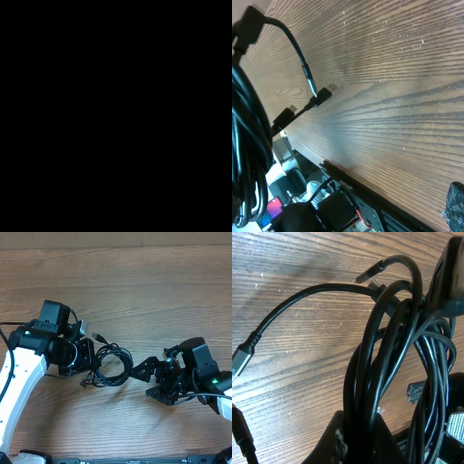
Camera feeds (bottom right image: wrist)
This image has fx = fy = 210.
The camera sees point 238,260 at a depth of 7 inches.
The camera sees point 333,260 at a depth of 8 inches.
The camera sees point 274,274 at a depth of 8 inches.
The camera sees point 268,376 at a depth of 9 inches.
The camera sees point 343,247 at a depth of 8 inches.
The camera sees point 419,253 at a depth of 11 inches.
